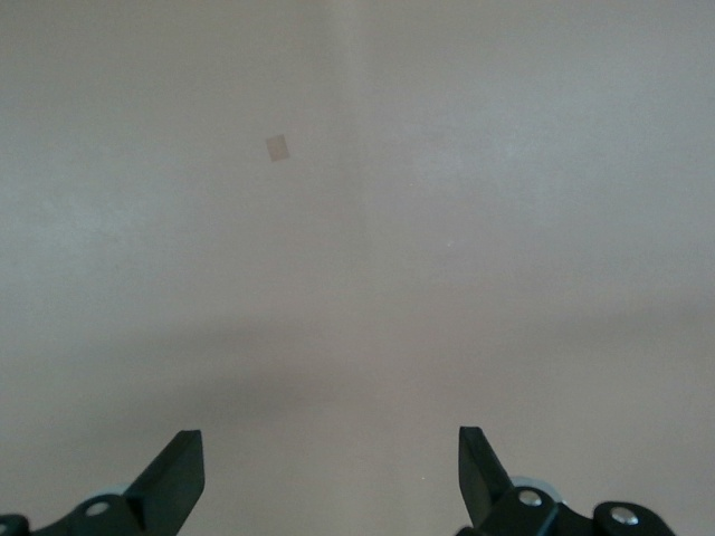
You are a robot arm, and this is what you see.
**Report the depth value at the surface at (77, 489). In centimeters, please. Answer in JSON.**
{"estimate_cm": 58.0}

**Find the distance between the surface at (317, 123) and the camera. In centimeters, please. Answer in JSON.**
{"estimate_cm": 52.9}

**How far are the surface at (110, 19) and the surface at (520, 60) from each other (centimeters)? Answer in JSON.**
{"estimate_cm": 49.4}

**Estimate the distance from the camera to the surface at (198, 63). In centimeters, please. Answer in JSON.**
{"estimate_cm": 51.8}

